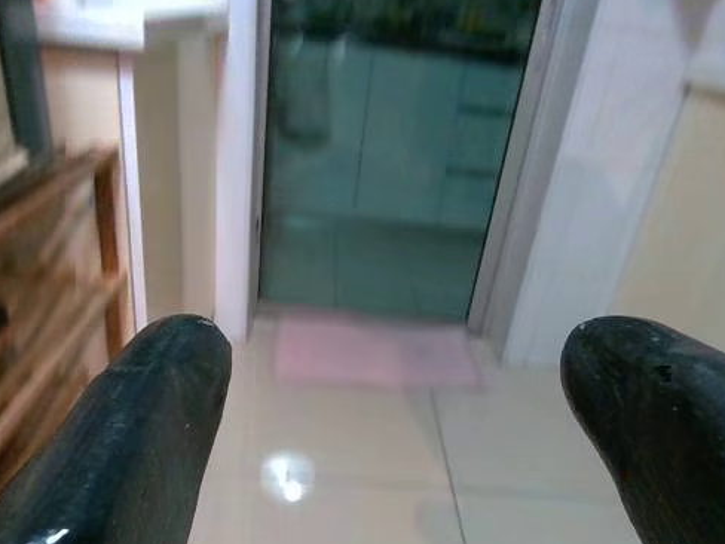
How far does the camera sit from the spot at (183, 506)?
7.5 cm

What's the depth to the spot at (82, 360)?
89.2 cm

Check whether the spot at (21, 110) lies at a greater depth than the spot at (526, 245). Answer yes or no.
no

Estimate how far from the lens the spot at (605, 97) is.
128.2 cm

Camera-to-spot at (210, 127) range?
120.7 cm

